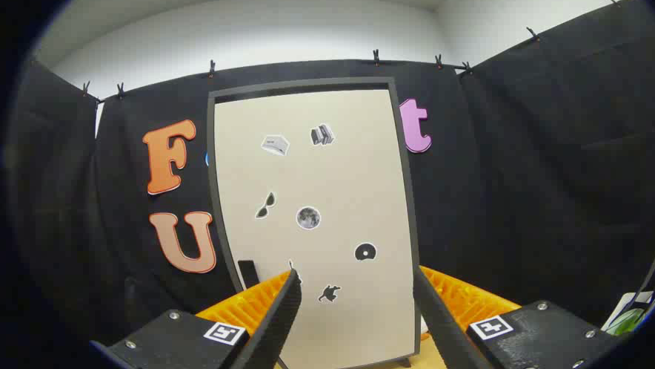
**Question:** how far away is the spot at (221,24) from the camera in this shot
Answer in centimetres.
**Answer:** 111.9 cm.

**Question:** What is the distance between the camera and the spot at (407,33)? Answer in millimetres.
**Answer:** 1338 mm.

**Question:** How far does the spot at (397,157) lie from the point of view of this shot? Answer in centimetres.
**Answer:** 40.6 cm.

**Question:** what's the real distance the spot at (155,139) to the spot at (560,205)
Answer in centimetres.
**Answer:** 160.7 cm.

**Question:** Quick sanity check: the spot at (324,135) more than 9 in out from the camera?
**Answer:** Yes.

